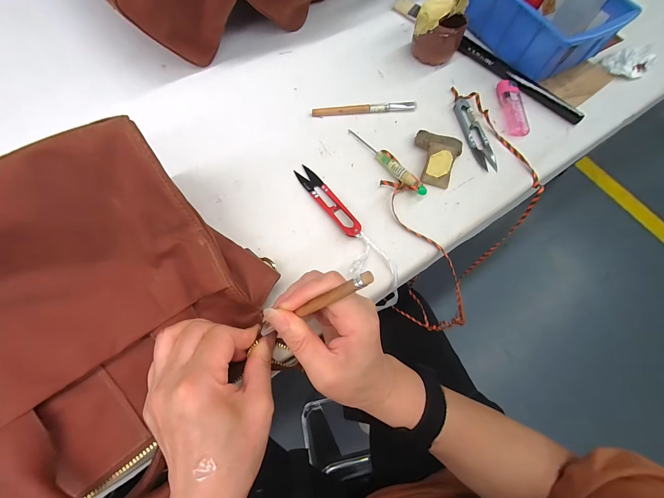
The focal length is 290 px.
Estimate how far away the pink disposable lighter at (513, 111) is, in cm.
35.6
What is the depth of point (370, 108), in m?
0.344
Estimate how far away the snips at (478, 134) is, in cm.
34.2
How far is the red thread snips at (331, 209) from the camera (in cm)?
30.1
